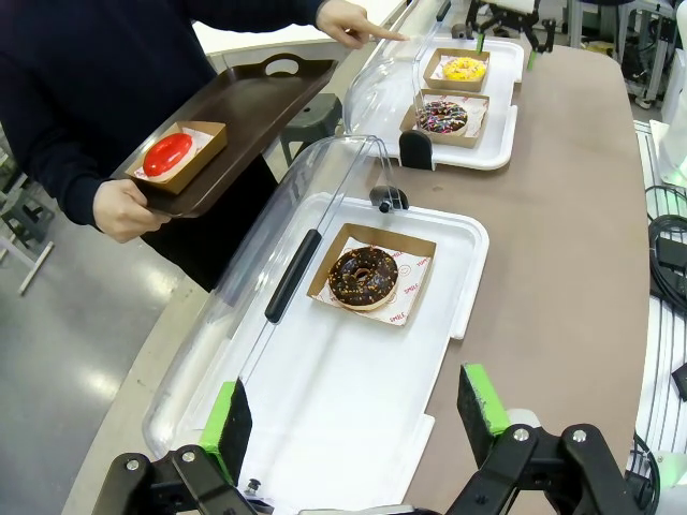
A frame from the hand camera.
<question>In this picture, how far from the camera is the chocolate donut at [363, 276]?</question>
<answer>51.4 cm</answer>
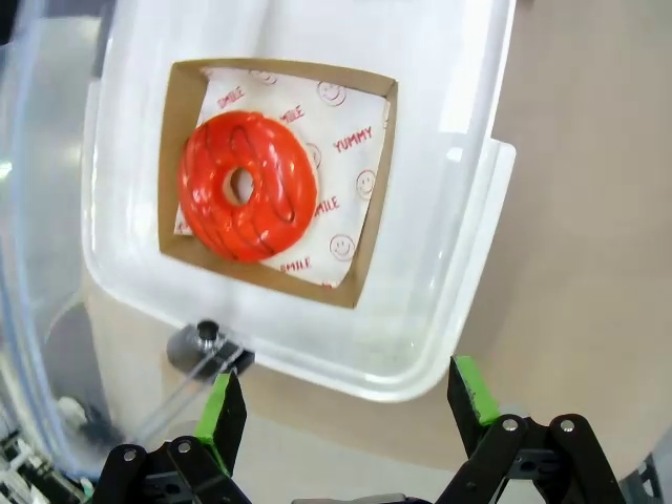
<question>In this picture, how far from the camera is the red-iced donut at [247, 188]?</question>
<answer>22.4 cm</answer>
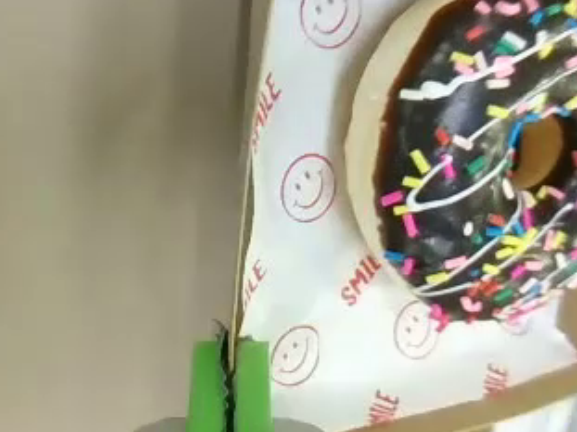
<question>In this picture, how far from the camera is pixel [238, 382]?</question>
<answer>12.8 cm</answer>
